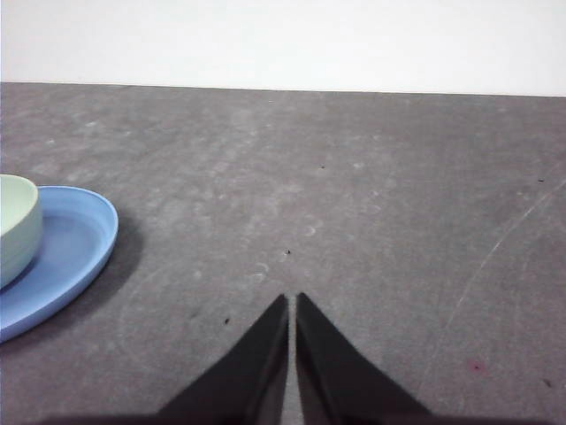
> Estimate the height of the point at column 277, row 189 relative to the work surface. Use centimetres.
Its height is 0 centimetres.
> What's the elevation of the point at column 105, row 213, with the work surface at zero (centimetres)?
It's 2 centimetres up.
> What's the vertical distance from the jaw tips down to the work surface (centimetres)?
The drop is 12 centimetres.
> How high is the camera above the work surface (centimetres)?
The camera is at 21 centimetres.
